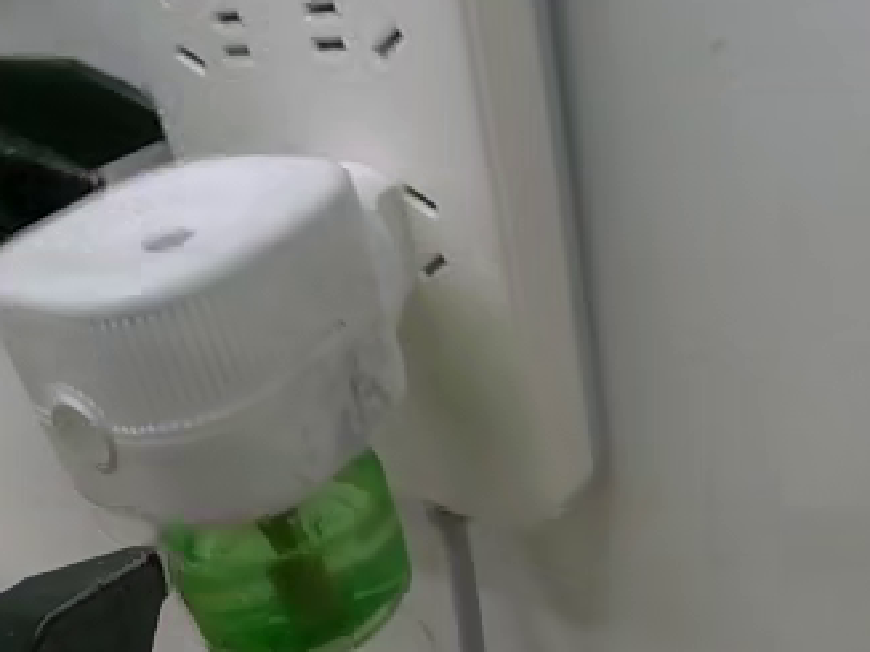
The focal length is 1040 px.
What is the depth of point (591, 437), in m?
0.239
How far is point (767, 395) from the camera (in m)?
0.208
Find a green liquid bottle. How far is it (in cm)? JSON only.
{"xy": [283, 576], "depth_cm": 17.8}
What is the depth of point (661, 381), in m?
0.222
